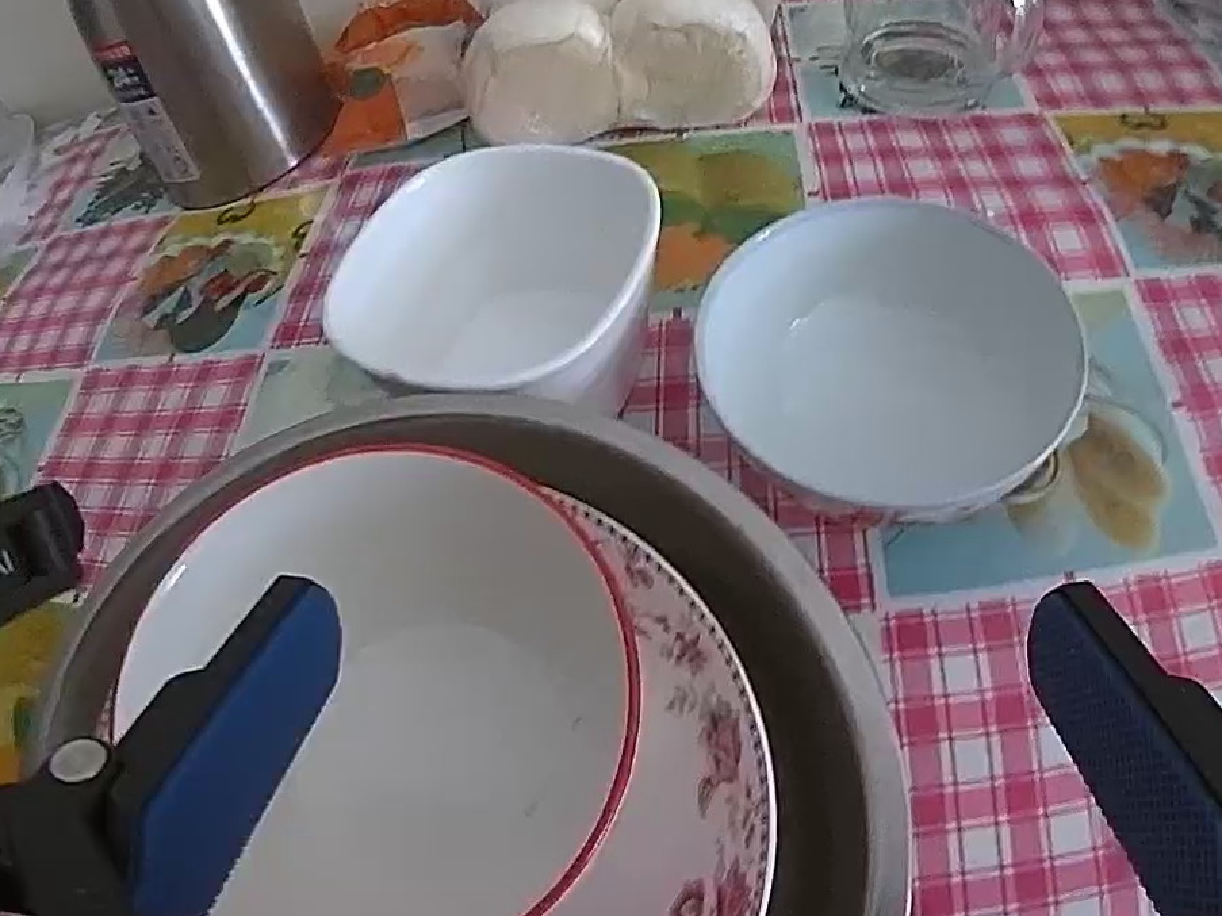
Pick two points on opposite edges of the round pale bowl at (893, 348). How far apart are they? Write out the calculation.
Real size ≈ 11.6 cm
Opposite edges: (693, 327), (1089, 390)
Apparent size = sqrt((1089 - 693)^2 + (390 - 327)^2) = 401 px
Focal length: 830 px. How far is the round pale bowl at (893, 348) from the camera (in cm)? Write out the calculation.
Distance = focal length * real size / apparent size = 830 * 11.6 / 401 = 24.0 cm
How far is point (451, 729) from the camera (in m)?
0.19
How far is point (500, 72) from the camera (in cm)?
36.4
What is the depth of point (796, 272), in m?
0.27
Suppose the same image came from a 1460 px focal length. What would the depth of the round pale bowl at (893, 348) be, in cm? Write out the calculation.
Distance = focal length * real size / apparent size = 1460 * 11.6 / 401 = 42.2 cm
